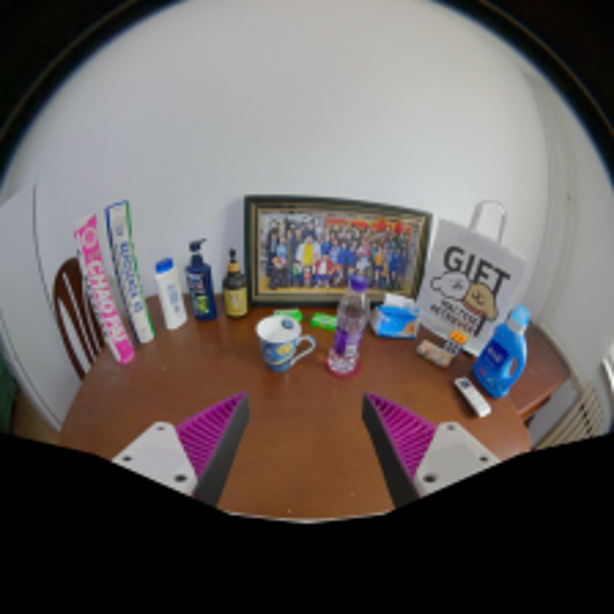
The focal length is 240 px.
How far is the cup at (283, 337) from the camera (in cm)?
51.1
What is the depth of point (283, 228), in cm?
68.2
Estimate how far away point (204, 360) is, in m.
0.539
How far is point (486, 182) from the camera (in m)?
0.688
